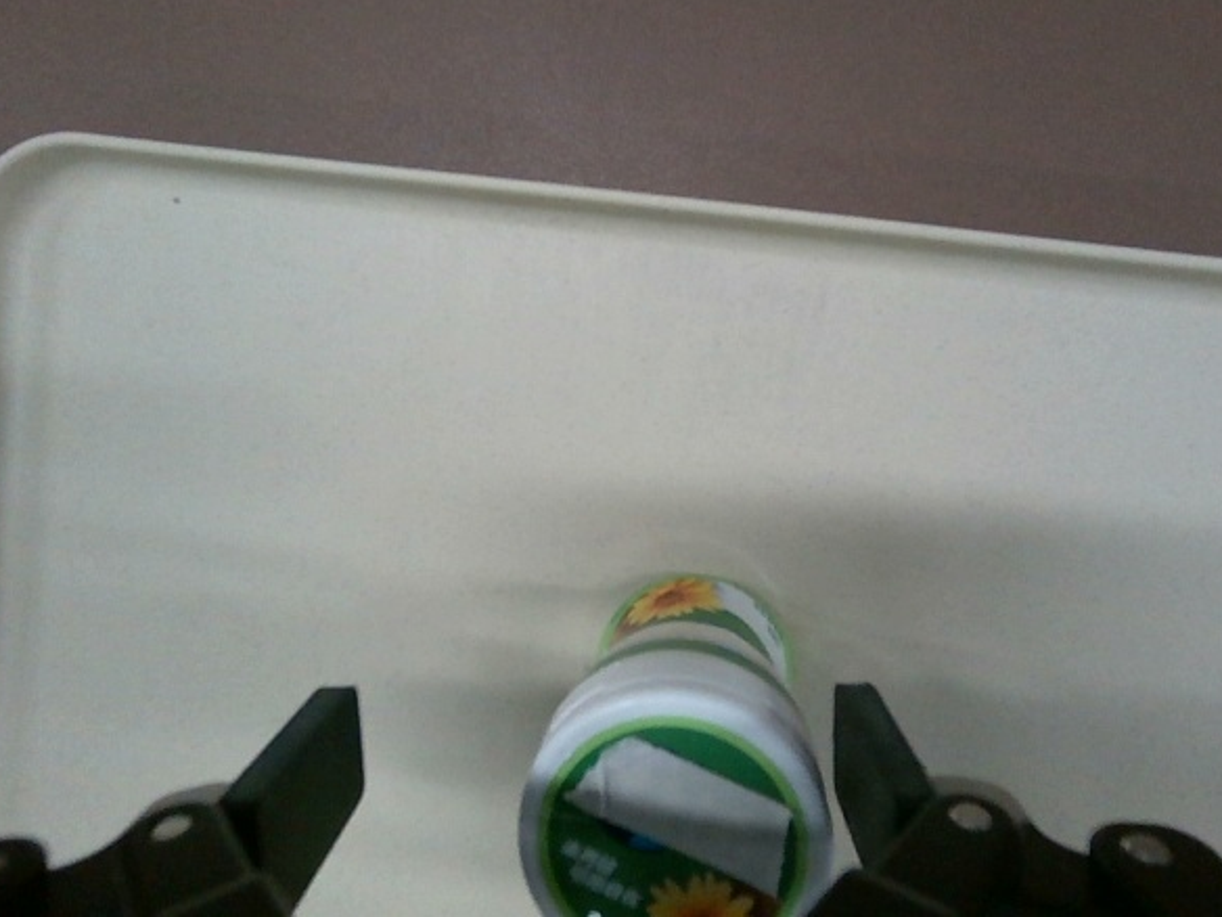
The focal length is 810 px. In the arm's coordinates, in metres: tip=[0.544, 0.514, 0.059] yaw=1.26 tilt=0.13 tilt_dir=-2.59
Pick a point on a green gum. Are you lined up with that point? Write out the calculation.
Green gum: pixel (674, 802)
Spot straight below the gripper: (601, 692)
Error right in the image ≈ 0.016 m
Error up in the image ≈ -0.011 m
Image right, in the arm's axes = (cos(yaw), sin(yaw)) = (cos(1.26), sin(1.26)) = (0.306, 0.952)
Image up, in the arm's axes = (-sin(yaw), cos(yaw)) = (-0.952, 0.306)
Move = error right × image right + error up × image up = 0.016 × (0.306, 0.952) + (-0.011) × (-0.952, 0.306) = (0.015, 0.012) m
Goal = tip + move = (0.544, 0.514) + (0.015, 0.012) = (0.559, 0.526) m
Distance to move = √(0.015² + 0.012²) = 0.019 m
Lined up (within 0.02 m)? 0.019 < 0.02, so yes
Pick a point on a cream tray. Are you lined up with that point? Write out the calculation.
Cream tray: pixel (287, 331)
Spot straight below the gripper: (601, 692)
Error right in the image ≈ -0.100 m
Error up in the image ≈ 0.075 m
Image right, in the arm's axes = (cos(yaw), sin(yaw)) = (cos(1.26), sin(1.26)) = (0.306, 0.952)
Image up, in the arm's axes = (-sin(yaw), cos(yaw)) = (-0.952, 0.306)
Move = error right × image right + error up × image up = -0.100 × (0.306, 0.952) + 0.075 × (-0.952, 0.306) = (-0.102, -0.072) m
Goal = tip + move = (0.544, 0.514) + (-0.102, -0.072) = (0.442, 0.442) m
Distance to move = √((-0.102)² + (-0.072)²) = 0.125 m
Lined up (within 0.02 m)? 0.125 ≥ 0.02, so no
